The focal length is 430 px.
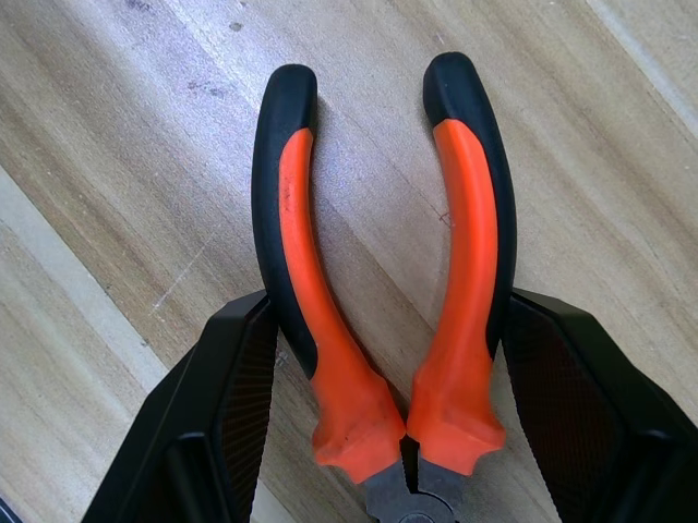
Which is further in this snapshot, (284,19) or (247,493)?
(284,19)

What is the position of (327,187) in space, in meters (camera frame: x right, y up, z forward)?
(-0.004, 0.018, 0.105)

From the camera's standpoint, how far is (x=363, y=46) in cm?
10.6

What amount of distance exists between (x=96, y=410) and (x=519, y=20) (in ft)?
0.477

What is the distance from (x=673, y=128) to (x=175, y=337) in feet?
0.451

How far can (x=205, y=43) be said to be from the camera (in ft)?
0.347

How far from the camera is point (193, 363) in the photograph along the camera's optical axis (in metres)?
0.069

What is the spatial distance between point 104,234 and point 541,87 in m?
0.116

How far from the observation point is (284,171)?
0.090 meters

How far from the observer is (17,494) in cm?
10.7

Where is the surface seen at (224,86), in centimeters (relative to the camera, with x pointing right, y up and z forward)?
(-3.0, 4.3, 10.6)

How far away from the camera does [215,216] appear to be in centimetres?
10.6

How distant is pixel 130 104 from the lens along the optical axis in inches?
4.15

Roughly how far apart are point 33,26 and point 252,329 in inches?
3.79

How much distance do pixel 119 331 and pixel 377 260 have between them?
67mm

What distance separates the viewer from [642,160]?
10.9 centimetres

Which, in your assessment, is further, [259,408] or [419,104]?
[419,104]

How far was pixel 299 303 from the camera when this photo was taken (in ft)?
0.289

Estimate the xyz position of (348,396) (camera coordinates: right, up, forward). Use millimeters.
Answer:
(1, -27, 87)

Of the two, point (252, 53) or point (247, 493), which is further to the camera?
point (252, 53)

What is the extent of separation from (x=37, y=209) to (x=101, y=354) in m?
0.040
